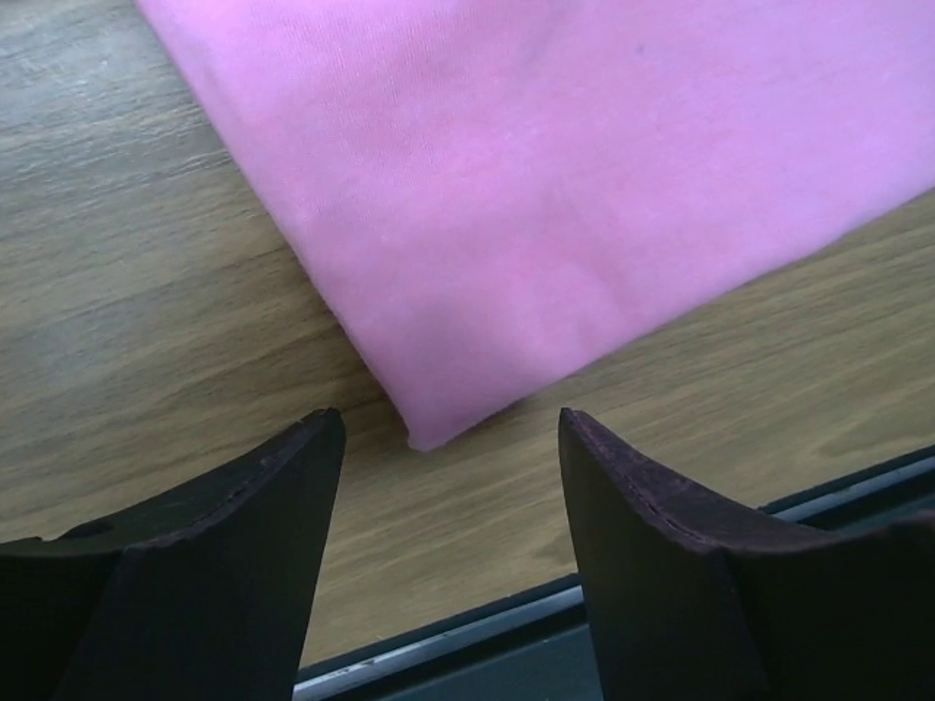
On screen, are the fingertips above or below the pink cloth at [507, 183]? Below.
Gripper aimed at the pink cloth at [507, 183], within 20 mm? No.
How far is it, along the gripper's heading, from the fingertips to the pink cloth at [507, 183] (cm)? 3.6
